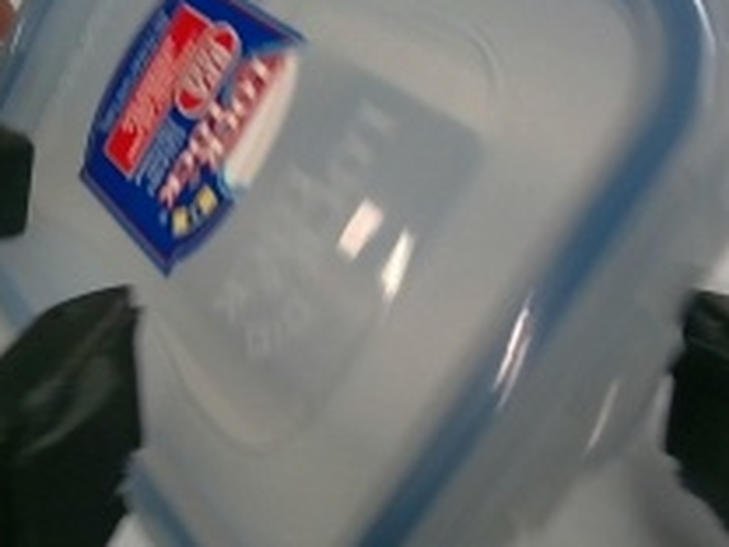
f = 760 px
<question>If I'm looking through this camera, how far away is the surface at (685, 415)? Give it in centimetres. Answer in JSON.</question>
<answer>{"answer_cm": 9.0}</answer>
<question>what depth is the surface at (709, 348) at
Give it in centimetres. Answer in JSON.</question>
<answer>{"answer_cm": 8.5}</answer>
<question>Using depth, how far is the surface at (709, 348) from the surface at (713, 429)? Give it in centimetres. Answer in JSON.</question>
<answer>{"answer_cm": 0.9}</answer>
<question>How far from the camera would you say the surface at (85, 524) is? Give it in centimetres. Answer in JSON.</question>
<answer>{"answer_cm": 7.5}</answer>
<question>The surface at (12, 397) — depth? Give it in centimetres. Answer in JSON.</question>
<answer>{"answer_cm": 6.9}</answer>
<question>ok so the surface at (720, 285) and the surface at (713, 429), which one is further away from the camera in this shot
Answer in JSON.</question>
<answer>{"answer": "surface at (720, 285)"}</answer>
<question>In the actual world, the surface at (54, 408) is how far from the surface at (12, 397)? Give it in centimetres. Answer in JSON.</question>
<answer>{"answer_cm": 0.4}</answer>
